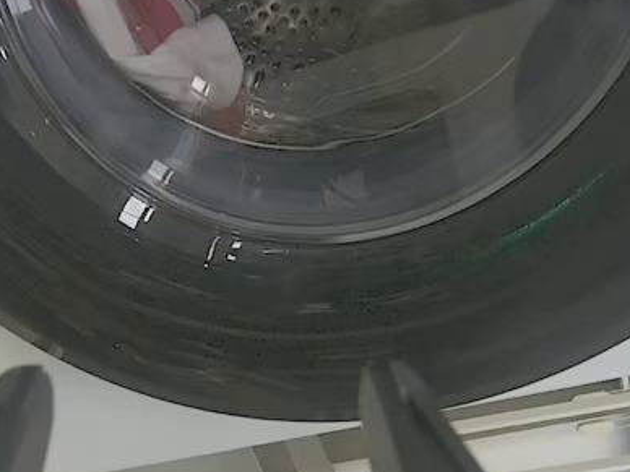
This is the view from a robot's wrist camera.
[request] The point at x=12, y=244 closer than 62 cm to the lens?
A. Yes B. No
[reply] A.
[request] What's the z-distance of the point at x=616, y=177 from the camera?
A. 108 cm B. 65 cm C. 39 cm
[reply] C.
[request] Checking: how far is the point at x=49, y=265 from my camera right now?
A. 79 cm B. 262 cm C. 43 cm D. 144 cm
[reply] C.
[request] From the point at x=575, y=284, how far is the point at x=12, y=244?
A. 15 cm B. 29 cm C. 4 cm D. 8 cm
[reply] B.
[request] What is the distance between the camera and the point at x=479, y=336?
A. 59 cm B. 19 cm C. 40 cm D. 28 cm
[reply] C.
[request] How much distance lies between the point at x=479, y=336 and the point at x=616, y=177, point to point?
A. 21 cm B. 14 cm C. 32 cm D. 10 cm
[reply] D.
